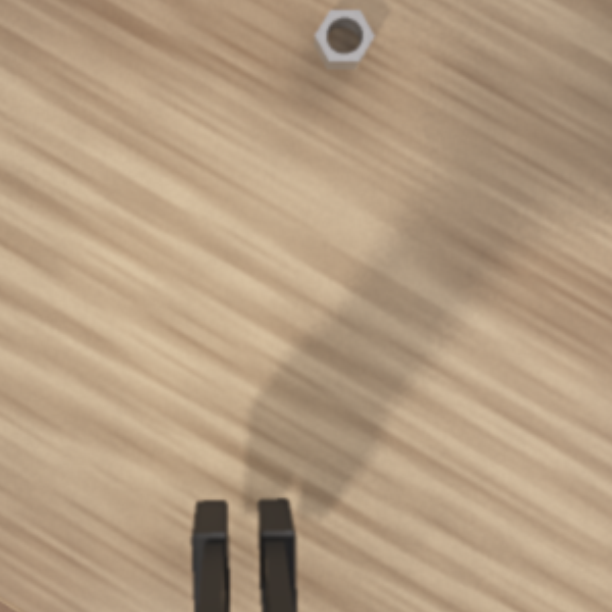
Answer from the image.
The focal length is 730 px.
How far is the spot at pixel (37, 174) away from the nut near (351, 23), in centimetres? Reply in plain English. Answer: Approximately 6.8 centimetres.
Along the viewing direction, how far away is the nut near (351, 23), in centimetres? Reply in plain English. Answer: Roughly 14.0 centimetres from the viewpoint.
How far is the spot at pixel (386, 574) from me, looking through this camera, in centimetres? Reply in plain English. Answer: Approximately 14.4 centimetres.
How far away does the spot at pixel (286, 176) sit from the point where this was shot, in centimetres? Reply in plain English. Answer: Around 14.3 centimetres.
